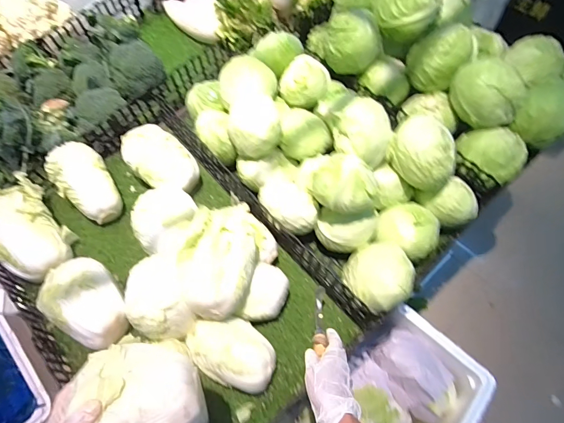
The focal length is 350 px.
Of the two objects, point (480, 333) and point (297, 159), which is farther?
point (480, 333)

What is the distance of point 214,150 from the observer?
0.796 m

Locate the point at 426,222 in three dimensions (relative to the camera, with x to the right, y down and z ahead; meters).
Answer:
(0.289, 0.024, 0.725)

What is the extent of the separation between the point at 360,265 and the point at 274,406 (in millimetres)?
303

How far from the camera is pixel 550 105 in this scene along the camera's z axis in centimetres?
80.2

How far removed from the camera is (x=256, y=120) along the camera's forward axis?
721 mm

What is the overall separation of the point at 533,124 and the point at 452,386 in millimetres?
657

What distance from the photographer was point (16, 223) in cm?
65.8

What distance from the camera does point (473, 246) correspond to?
1781mm

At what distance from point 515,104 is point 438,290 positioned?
101.2cm

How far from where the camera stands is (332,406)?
1.434ft

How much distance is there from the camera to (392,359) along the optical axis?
2.891 feet

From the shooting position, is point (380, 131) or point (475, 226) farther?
point (475, 226)

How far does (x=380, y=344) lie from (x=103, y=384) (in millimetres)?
750

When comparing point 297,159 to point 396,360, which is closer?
point 297,159

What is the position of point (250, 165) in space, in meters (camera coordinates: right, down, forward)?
(-0.073, -0.102, 0.792)

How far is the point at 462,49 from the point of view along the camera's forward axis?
841mm

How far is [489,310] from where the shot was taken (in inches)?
60.38

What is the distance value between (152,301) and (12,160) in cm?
55.7

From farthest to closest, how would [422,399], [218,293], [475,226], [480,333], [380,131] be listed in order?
[475,226] → [480,333] → [422,399] → [380,131] → [218,293]

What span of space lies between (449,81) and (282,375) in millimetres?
763

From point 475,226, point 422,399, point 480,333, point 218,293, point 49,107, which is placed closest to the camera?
point 218,293

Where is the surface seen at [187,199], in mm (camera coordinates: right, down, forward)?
(-200, -23, 730)
